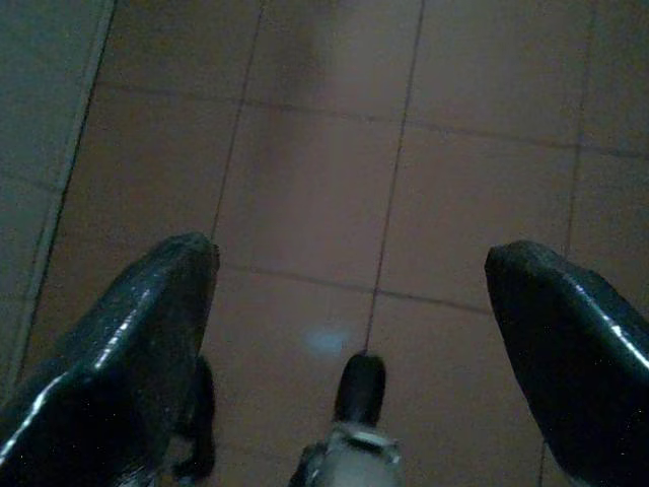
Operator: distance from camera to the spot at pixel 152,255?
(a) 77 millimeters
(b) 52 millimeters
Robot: a
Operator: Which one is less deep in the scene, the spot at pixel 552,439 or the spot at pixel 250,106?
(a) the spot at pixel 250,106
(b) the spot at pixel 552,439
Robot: b
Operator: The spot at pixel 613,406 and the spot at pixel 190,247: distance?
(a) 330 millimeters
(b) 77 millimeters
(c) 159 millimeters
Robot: b
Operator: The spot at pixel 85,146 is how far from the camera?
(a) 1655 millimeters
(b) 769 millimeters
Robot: b
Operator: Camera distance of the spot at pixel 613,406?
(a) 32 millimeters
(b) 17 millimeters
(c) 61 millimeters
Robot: c
